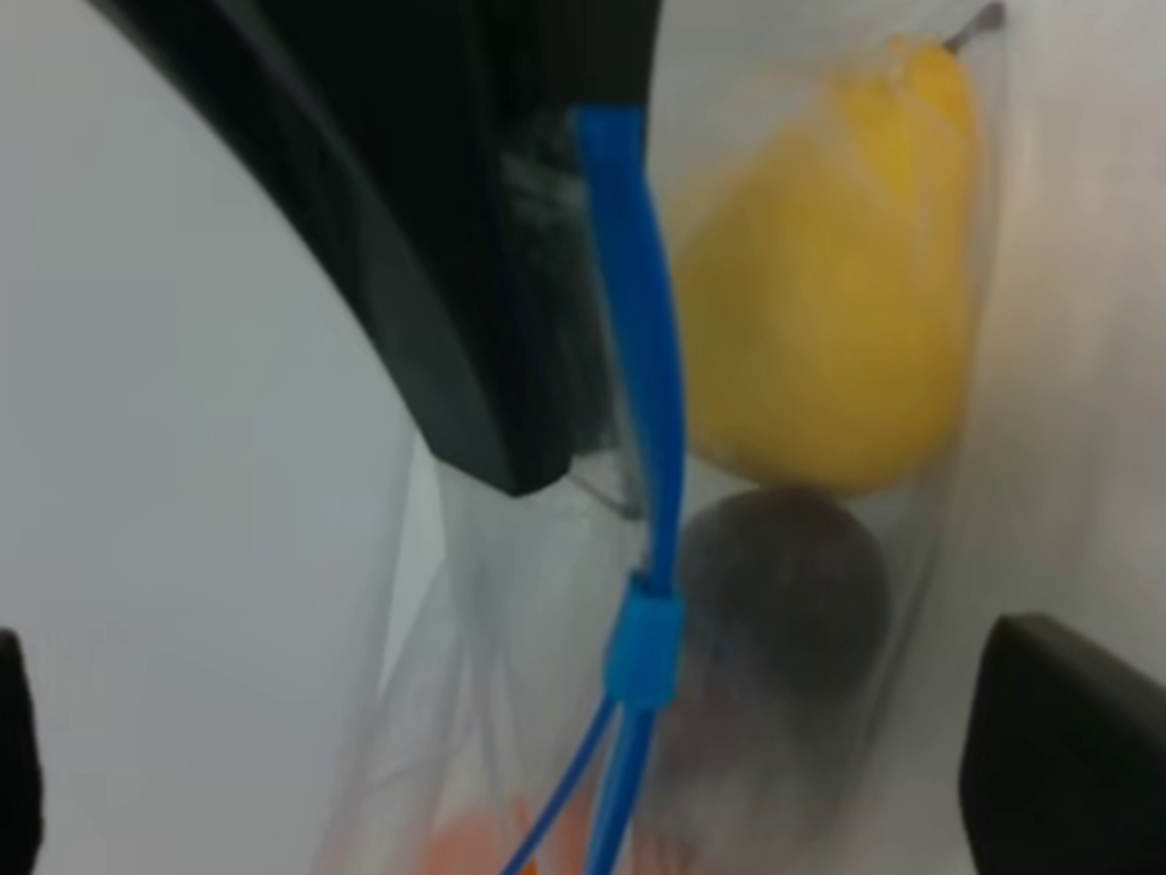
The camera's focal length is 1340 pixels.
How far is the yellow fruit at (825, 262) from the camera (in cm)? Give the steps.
True size ≈ 7.1 cm
Edge pixels: (822, 489), (829, 73)
Size in the image = √((829 - 822)² + (489 - 73)²) = 416 px
Distance from the camera = focal length · true size / size in the image = 1340 · 7.1 / 416 = 22.9 cm
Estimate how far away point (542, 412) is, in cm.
12.9
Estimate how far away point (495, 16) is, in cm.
11.2
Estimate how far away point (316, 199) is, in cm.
12.8
